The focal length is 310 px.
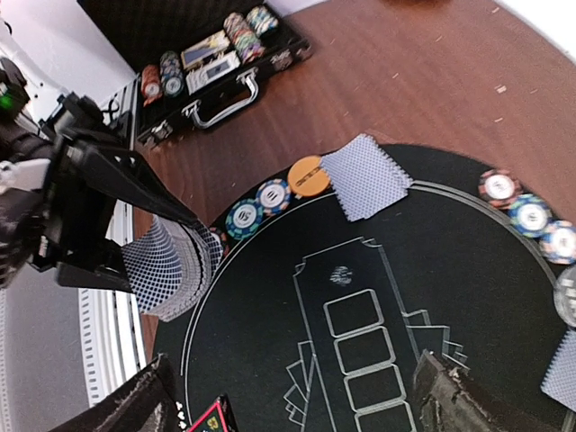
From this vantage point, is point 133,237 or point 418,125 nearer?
point 418,125

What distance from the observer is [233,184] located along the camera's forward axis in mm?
361

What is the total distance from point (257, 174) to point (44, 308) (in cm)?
44.5

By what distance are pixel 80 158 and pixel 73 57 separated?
1.821ft

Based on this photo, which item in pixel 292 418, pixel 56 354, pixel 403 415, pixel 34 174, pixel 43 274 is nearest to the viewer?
pixel 34 174

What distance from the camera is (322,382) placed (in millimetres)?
240

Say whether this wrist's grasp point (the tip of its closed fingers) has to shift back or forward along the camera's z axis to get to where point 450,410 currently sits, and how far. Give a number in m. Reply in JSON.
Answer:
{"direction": "back", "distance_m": 0.035}

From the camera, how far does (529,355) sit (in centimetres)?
18.9

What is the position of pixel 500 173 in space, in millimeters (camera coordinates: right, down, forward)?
(206, -40, 252)

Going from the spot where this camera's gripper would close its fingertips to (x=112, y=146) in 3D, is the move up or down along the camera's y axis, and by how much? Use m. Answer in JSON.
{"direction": "up", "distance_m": 0.101}

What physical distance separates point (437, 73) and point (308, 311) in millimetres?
330

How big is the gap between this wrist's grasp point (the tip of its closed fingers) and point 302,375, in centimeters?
18.0

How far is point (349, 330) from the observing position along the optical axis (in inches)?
9.95

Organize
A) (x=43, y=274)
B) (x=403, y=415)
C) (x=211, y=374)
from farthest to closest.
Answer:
(x=43, y=274) → (x=211, y=374) → (x=403, y=415)

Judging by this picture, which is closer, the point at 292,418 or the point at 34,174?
the point at 34,174

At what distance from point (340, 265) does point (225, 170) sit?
0.620 ft

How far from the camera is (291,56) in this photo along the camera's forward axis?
40.1 cm

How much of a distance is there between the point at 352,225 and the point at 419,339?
4.91 inches

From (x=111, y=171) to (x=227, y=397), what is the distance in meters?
0.232

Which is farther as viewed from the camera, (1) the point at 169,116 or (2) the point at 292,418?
(1) the point at 169,116

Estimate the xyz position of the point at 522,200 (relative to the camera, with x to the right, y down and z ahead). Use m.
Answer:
(0.218, -0.013, 0.233)

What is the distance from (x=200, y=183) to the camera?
38.0 cm

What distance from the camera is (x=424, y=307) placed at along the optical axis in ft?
0.788

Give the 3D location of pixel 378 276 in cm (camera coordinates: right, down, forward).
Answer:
(7.7, 5.7, 26.4)

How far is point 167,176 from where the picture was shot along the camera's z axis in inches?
15.97

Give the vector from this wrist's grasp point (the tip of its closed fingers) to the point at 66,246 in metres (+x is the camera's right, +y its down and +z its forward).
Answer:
(-0.152, -0.033, 0.072)

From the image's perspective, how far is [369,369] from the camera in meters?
0.233
